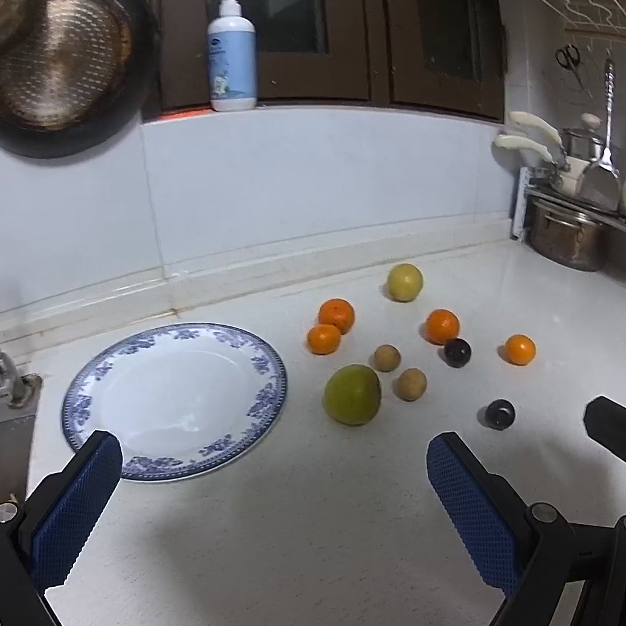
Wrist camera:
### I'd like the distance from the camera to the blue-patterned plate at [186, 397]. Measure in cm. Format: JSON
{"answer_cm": 33.7}

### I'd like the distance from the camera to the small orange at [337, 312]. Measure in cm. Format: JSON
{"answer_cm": 40.1}

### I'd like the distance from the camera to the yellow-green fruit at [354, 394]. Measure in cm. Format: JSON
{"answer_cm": 28.0}

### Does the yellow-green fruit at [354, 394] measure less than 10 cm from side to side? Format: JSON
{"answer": true}

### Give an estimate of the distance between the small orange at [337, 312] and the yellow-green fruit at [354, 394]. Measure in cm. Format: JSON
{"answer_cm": 13.9}

